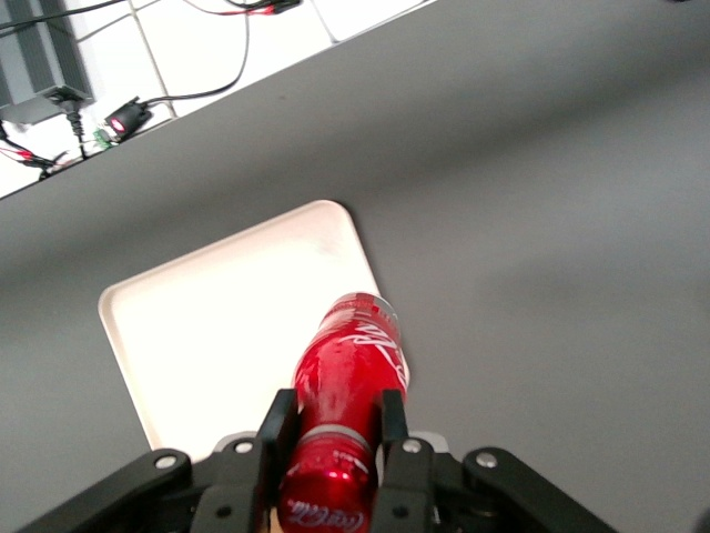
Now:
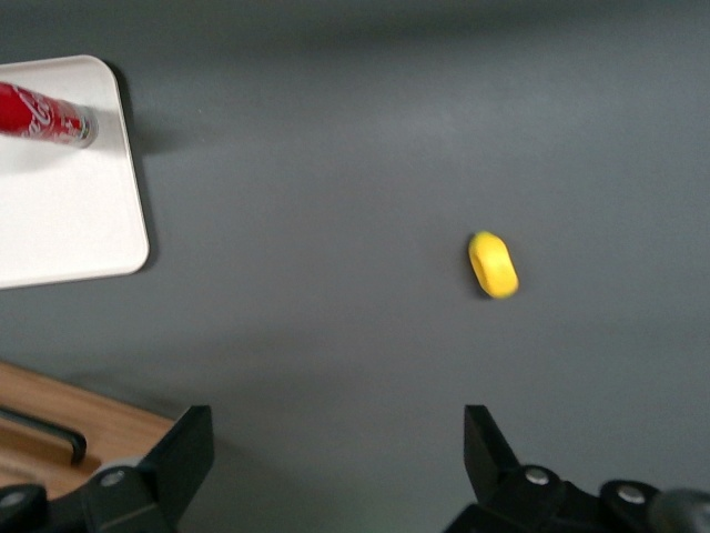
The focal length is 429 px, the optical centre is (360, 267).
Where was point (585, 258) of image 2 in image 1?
out of view
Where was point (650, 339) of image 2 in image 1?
out of view
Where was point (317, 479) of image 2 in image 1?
out of view
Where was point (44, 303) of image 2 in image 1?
hidden
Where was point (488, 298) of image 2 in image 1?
out of view
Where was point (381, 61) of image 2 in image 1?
[615, 125]
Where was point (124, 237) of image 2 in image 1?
hidden
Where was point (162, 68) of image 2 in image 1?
[391, 192]
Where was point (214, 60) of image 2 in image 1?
[441, 171]
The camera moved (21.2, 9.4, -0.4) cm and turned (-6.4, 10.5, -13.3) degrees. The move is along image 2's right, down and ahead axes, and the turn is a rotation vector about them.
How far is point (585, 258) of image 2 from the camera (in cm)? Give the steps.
In image 1: out of view, so can't triangulate
Depth by eye ≈ 56.4 cm
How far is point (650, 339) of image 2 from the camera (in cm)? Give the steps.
In image 1: out of view, so can't triangulate
Depth by eye ≈ 58.3 cm
